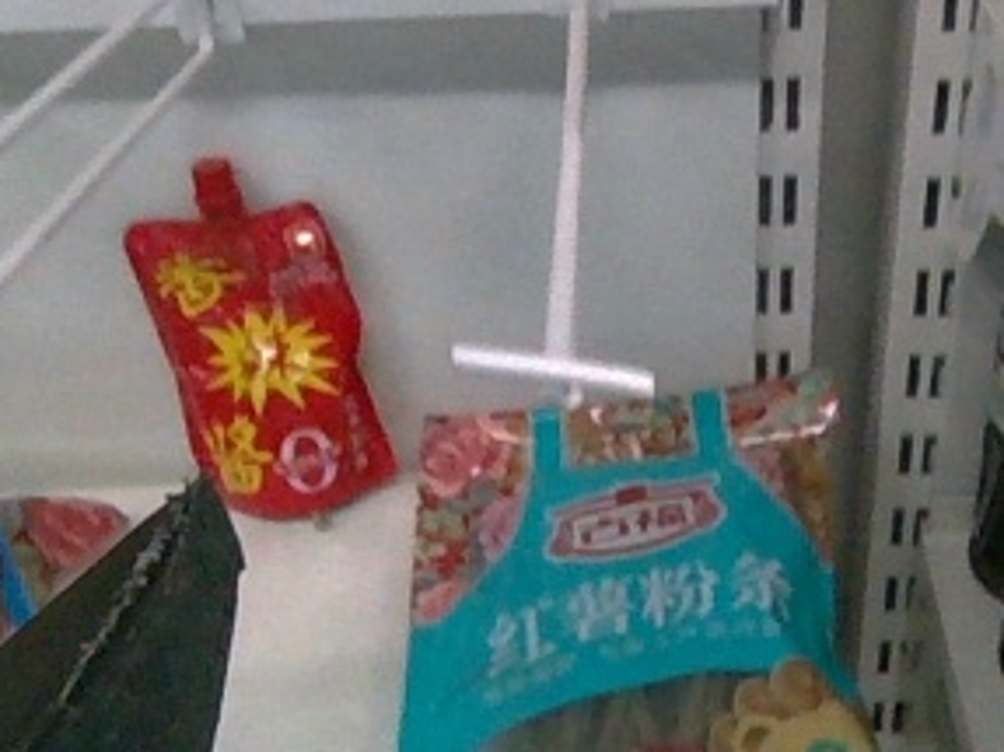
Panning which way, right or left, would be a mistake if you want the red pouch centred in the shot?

right

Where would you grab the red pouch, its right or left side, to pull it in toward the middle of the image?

right

